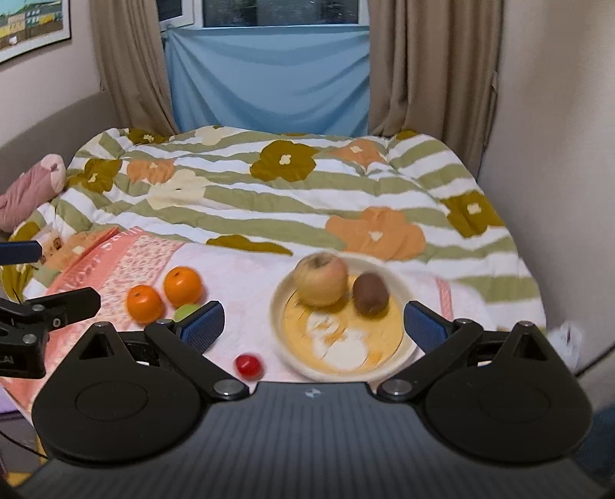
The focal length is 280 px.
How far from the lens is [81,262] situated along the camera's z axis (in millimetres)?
397

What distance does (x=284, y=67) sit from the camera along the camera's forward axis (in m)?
1.305

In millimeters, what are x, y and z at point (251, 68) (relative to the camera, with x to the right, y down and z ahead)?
(-313, -894, 1316)

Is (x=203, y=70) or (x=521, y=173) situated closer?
(x=521, y=173)

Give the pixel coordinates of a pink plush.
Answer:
[30, 188]

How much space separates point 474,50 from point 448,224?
0.917 meters

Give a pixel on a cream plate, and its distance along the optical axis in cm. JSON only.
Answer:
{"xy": [276, 307], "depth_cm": 36.3}

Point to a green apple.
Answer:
(186, 311)

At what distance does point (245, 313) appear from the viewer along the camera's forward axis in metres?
0.378

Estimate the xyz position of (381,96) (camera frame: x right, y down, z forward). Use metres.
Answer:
(0.320, -0.637, 1.172)

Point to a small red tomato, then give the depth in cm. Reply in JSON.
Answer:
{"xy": [249, 365], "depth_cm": 29.6}

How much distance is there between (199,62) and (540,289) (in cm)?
192.1

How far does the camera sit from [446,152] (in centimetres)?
101.0

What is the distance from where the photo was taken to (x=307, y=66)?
1292mm

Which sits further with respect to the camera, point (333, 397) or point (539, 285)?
point (539, 285)

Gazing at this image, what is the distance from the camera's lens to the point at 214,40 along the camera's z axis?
121.8cm

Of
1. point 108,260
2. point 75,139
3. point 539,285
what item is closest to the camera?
point 108,260

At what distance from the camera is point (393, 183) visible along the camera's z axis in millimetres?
900

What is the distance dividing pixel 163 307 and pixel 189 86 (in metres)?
1.486

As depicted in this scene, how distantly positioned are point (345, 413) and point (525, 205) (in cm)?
119.9

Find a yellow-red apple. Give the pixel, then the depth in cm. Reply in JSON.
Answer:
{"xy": [322, 280], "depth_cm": 34.6}

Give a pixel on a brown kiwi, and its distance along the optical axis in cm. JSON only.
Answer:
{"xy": [370, 293], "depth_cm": 35.7}

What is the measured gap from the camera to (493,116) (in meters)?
1.097
